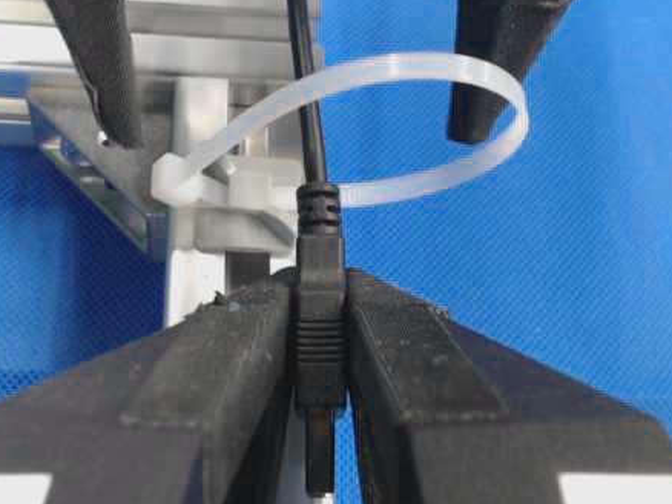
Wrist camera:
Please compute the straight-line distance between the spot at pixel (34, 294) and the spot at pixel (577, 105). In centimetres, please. 13.8
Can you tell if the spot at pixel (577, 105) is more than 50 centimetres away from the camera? no
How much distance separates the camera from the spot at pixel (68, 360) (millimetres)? 193
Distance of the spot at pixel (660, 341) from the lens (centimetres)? 21.8
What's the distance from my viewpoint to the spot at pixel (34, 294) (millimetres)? 198
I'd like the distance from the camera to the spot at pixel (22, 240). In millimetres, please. 203
